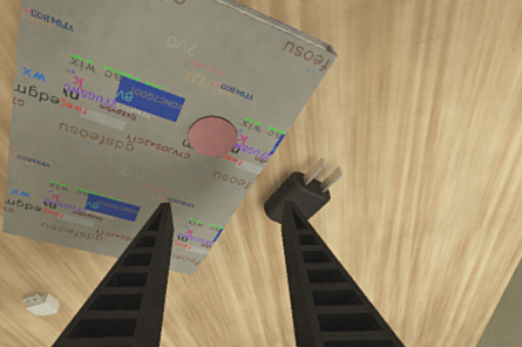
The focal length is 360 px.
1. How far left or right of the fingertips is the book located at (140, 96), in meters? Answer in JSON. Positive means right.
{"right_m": -0.040}
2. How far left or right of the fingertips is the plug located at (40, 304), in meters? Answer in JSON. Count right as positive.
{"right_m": -0.154}
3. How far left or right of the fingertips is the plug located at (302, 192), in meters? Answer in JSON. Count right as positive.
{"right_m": 0.042}
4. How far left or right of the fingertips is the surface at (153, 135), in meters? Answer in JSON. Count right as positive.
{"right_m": -0.038}
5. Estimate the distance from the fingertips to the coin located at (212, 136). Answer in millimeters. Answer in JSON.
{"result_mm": 49}
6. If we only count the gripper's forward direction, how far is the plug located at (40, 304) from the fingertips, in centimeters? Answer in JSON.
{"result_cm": 5.8}
